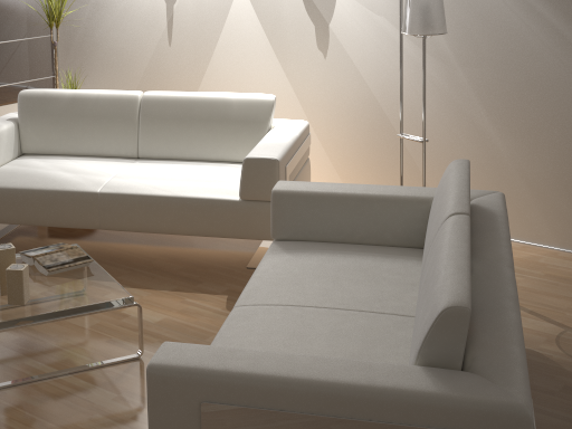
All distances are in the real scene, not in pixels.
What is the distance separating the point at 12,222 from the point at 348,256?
74.4 inches

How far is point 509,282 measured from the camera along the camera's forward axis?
301 centimetres

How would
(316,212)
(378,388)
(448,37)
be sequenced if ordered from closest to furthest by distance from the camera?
(378,388) → (316,212) → (448,37)

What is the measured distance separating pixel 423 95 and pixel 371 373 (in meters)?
2.40

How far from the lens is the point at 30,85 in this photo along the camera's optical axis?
7.10m

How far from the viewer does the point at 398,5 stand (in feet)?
17.1

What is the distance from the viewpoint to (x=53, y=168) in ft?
16.4

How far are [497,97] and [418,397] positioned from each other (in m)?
2.95

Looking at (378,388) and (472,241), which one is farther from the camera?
(472,241)

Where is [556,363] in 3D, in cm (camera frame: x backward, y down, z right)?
(-386, 53, 98)

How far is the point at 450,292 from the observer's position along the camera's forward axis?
2.50m

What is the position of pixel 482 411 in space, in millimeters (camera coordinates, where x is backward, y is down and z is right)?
(-2324, 422, 424)

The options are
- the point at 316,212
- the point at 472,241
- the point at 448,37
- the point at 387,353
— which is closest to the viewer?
the point at 387,353

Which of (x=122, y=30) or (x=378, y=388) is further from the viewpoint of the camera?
(x=122, y=30)

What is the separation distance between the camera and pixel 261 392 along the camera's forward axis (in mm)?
2411

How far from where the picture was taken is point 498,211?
3671mm

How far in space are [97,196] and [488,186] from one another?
1992 mm

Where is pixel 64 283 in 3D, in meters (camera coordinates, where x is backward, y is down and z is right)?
(-3.88, 0.27, -0.87)

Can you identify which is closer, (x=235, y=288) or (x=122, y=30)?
(x=235, y=288)

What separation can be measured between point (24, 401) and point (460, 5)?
9.54 ft

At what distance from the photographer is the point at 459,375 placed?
7.97 ft

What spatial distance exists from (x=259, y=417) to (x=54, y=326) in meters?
1.91

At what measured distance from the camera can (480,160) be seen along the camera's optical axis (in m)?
5.17
